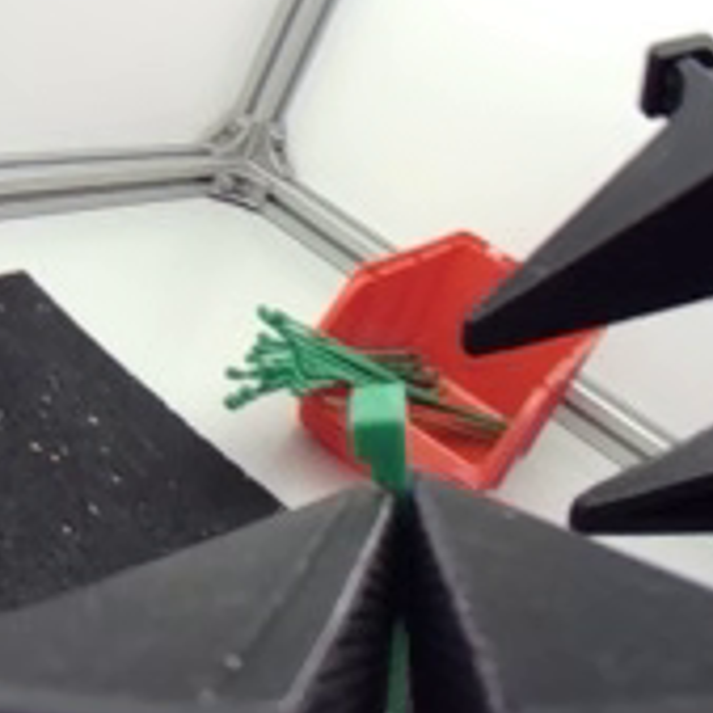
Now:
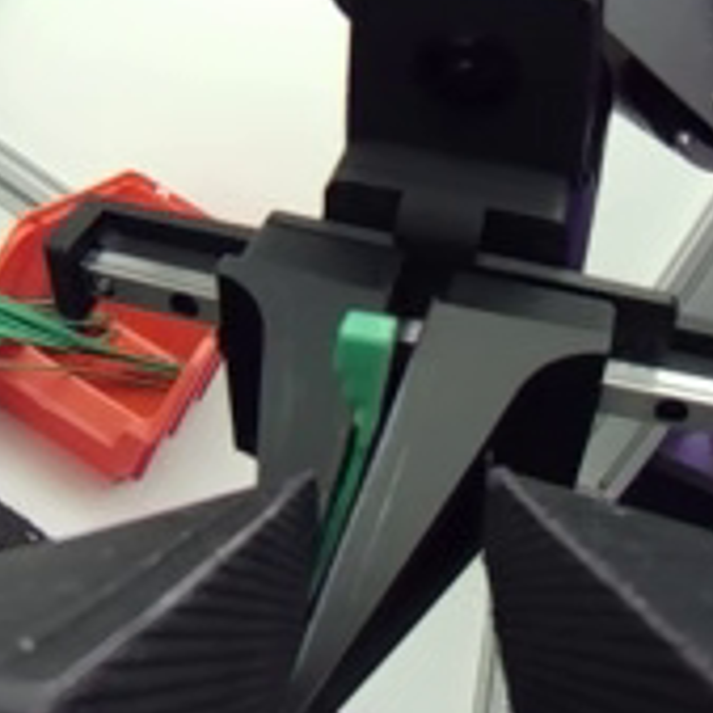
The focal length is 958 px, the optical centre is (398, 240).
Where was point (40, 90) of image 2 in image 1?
[371, 153]
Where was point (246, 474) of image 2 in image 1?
hidden
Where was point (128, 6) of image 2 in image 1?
[456, 72]
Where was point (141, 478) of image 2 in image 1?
hidden
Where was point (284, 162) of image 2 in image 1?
hidden
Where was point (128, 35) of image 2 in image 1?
[456, 101]
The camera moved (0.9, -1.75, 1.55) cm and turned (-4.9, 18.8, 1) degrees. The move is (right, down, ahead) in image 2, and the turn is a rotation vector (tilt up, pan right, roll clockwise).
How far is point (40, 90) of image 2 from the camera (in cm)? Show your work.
Same point in image 1: (371, 153)
Lens distortion: too large to triangulate
Depth ~ 85.7 cm
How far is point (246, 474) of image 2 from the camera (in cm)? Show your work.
Same point in image 1: hidden, so can't triangulate
Depth ~ 67.7 cm
